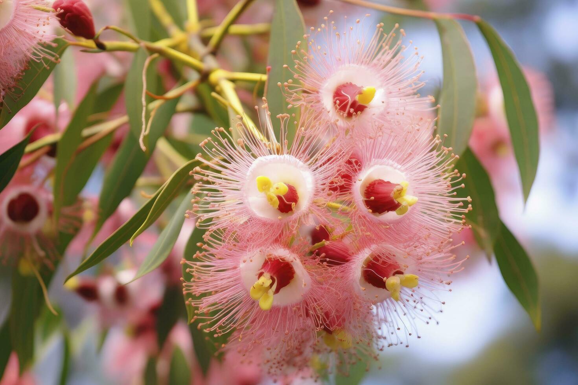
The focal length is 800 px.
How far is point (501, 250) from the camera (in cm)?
22.8
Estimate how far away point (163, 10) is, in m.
0.294
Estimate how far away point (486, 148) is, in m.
0.302
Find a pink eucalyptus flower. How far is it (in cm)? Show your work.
Position in the image: (265, 178)
Endpoints: (193, 205), (346, 151)
Size in the image = √((346 - 193)² + (205 - 151)²) = 162 px
True size ≈ 3.6 cm
Depth = focal length · true size / size in the image = 800 · 3.6 / 162 = 17.8 cm
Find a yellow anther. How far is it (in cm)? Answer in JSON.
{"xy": [404, 198], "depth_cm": 17.5}
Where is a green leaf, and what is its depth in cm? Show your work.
Position in the image: (516, 106)
Endpoints: (485, 21), (526, 200)
Size in the image = √((526 - 485)² + (200 - 21)²) = 184 px
True size ≈ 5.3 cm
Depth = focal length · true size / size in the image = 800 · 5.3 / 184 = 23.0 cm
